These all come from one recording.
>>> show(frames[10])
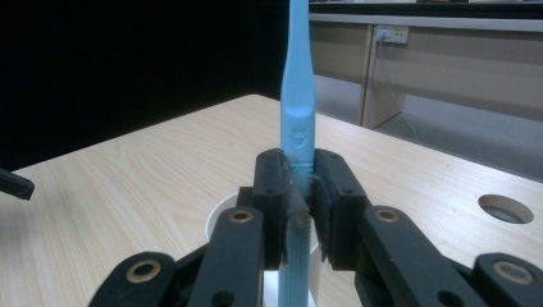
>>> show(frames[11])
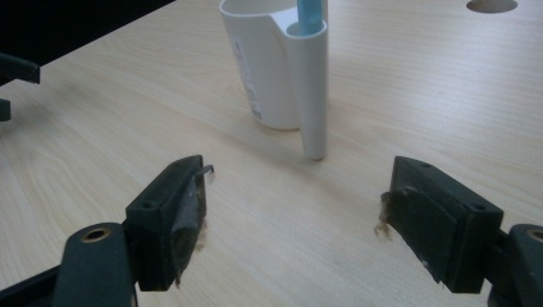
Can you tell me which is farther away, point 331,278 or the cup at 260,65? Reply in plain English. Between point 331,278 and the cup at 260,65, the object deeper in the scene is the cup at 260,65.
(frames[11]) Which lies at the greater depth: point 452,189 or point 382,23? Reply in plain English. Between point 382,23 and point 452,189, the one that lies farther from the camera is point 382,23.
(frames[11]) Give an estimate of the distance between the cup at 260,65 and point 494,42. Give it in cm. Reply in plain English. Going straight from the cup at 260,65 to point 494,42 covers 24.8 centimeters.
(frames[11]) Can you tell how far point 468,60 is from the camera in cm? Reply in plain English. The distance between the lens and point 468,60 is 26.1 centimeters.
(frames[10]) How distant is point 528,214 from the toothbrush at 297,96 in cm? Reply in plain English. A straight line from the toothbrush at 297,96 to point 528,214 would be 35.5 centimeters long.
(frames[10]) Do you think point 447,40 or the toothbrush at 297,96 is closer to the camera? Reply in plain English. From the camera's viewpoint, the closer of point 447,40 and the toothbrush at 297,96 is the toothbrush at 297,96.
